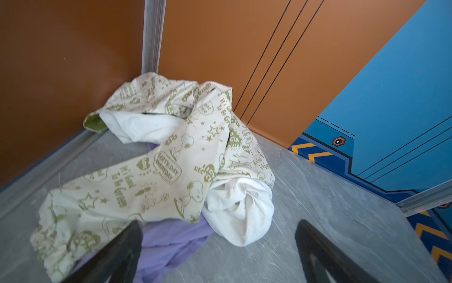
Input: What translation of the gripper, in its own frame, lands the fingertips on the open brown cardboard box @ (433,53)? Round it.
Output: Not in this picture
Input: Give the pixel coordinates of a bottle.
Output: No bottle in this image
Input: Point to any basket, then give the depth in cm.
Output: No basket visible
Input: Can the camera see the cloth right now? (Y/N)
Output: Y
